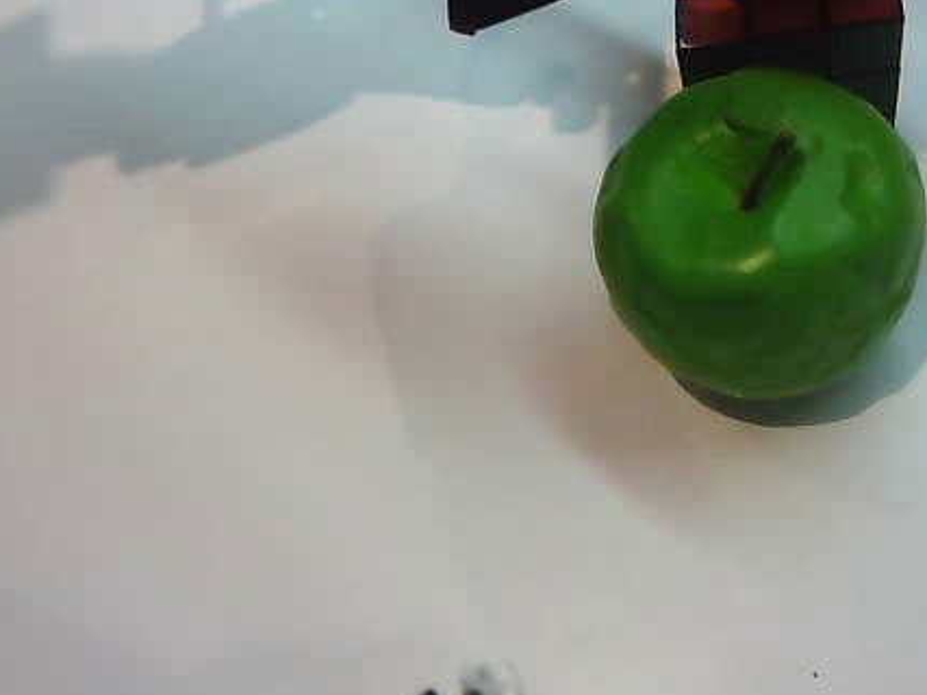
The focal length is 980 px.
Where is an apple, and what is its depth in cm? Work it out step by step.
Location: (760, 213)
Opposite edges: (645, 348), (879, 115)
Size in pixels = √((879 - 645)² + (348 - 115)²) = 330 px
Actual size ≈ 7.6 cm
Distance = focal length × actual size / size in pixels = 980 × 7.6 / 330 = 22.6 cm
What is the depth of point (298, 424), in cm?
30.7
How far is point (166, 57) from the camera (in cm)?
39.7
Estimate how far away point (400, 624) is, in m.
0.270
